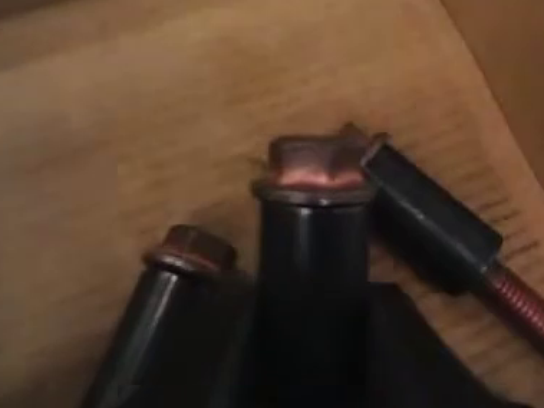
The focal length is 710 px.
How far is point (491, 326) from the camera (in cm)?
15.8
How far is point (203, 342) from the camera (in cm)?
9.4
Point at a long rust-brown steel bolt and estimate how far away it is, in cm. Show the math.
Location: (447, 242)
Edge pixels: (436, 282), (486, 224)
Span in pixels = √((486 - 436)² + (282 - 224)²) = 77 px
Physical span ≈ 1.6 cm
Distance = focal length × physical span / span in pixels = 710 × 1.6 / 77 = 14.8 cm
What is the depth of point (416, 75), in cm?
17.7
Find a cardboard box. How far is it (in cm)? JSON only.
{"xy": [86, 35], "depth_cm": 16.3}
